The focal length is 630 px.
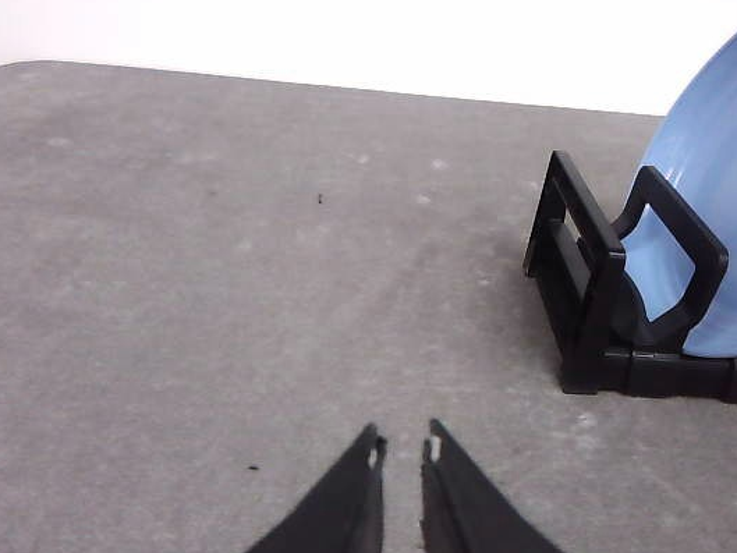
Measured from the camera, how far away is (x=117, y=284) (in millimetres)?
359

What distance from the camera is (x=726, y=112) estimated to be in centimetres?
36.9

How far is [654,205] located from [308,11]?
0.456 metres

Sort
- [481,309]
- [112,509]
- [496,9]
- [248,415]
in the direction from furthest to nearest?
[496,9] > [481,309] > [248,415] > [112,509]

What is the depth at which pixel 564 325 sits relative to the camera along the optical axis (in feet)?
1.079

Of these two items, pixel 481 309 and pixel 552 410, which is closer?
pixel 552 410

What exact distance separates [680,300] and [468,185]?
24.0 centimetres

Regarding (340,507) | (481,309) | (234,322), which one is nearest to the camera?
(340,507)

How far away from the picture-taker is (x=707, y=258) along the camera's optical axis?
28.4 centimetres

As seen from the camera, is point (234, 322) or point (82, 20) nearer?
point (234, 322)

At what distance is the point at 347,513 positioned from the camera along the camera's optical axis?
8.9 centimetres

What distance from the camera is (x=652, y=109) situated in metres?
0.704

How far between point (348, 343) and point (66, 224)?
0.685 feet

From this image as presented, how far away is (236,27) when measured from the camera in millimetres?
683

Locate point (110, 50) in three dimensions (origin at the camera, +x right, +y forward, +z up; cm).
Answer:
(-27.5, 70.5, 24.2)

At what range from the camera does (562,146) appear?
603 millimetres

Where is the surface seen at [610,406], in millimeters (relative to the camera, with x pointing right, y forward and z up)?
(117, 300, -63)

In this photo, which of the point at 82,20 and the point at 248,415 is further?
the point at 82,20

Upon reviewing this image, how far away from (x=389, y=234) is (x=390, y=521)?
0.751 ft

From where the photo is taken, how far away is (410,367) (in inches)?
12.41

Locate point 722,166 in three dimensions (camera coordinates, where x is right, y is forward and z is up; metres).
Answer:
(0.210, 0.369, 0.065)

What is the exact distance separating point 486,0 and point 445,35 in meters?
0.053

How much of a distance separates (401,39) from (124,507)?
22.40 inches
